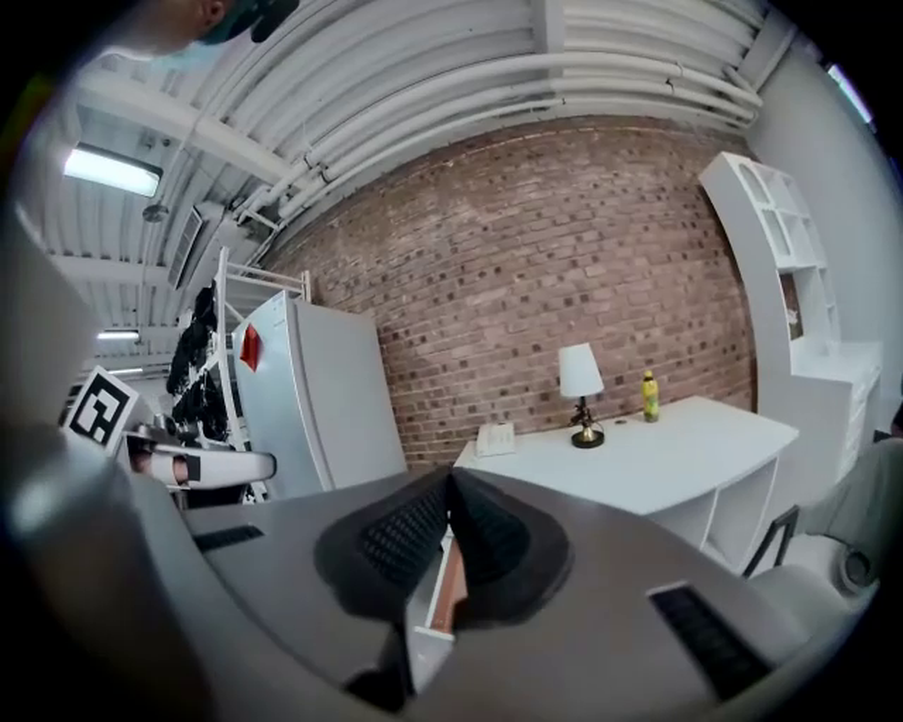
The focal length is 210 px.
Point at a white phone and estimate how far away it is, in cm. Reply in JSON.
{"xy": [497, 437], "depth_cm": 90.2}
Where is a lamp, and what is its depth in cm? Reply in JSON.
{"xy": [579, 370], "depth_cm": 67.2}
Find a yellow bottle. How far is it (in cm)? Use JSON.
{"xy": [651, 387], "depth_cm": 66.1}
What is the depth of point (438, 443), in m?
1.110
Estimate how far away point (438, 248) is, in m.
1.057
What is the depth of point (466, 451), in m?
0.937
